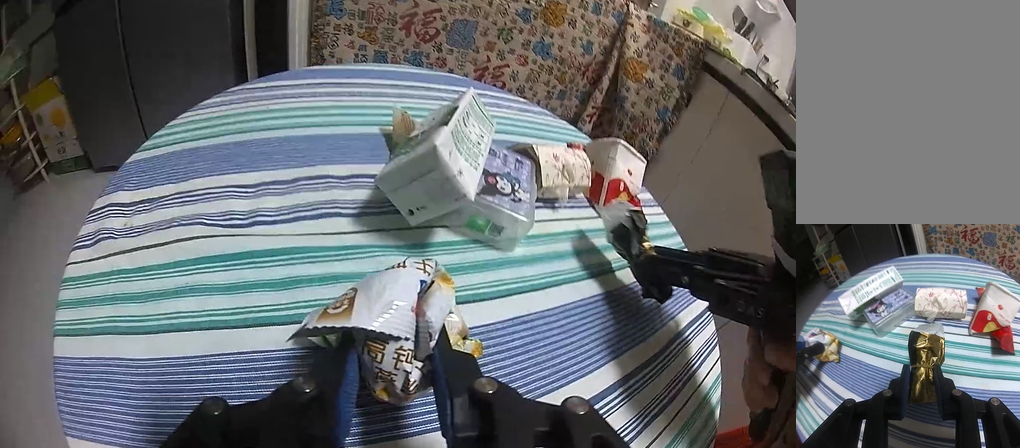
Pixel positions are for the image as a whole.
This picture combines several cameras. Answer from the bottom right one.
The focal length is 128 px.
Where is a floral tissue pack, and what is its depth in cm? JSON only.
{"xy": [942, 301], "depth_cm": 18.4}
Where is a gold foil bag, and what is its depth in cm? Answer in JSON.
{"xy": [925, 348], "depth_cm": 12.9}
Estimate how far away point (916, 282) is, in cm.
29.4
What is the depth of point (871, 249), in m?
0.877
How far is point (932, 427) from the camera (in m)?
0.118
